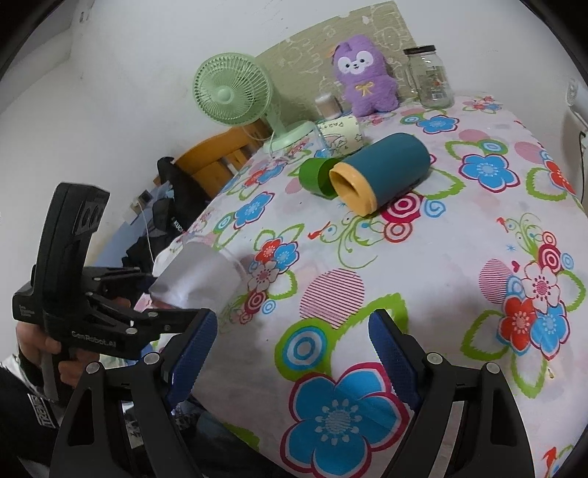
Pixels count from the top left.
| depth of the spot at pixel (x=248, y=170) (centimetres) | 58.6 |
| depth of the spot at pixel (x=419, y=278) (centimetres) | 15.7 |
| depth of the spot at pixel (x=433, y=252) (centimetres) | 16.4 |
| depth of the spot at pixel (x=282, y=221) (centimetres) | 31.1 |
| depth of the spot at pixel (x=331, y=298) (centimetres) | 19.0 |
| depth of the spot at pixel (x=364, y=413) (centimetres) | 11.3 |
